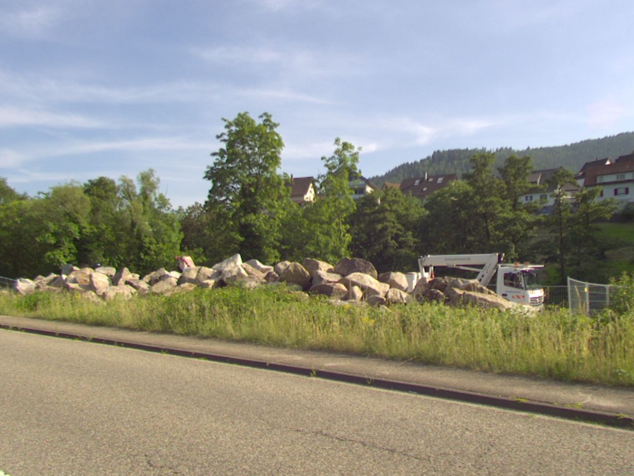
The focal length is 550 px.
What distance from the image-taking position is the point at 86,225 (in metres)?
50.7

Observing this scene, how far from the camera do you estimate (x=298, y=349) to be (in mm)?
10024

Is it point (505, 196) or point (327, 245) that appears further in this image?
point (505, 196)

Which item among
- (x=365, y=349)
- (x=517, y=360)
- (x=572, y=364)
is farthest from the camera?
(x=365, y=349)

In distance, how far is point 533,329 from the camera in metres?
8.86

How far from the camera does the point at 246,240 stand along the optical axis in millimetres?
43385

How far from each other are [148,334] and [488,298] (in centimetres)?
806

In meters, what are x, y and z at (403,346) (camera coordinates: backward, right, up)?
(-8.97, 1.44, -1.74)

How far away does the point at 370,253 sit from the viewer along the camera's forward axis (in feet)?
260

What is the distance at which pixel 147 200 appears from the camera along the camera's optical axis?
52.2 meters

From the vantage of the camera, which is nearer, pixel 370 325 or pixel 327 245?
pixel 370 325

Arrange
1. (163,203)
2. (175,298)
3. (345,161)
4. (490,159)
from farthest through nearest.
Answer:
(490,159)
(163,203)
(345,161)
(175,298)

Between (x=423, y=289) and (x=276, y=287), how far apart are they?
432 centimetres

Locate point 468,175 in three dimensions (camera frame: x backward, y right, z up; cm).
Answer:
(-7074, 1963, 778)

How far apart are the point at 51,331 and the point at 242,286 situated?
5.15 meters

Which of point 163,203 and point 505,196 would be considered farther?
point 505,196

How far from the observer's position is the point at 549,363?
7.03 meters

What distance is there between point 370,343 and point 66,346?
731cm

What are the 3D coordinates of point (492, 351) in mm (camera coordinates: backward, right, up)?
(-8023, 2625, -1634)

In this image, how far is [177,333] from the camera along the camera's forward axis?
41.6ft

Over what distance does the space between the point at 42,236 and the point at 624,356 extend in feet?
160

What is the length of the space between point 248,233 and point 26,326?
84.1ft

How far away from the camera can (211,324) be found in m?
12.5
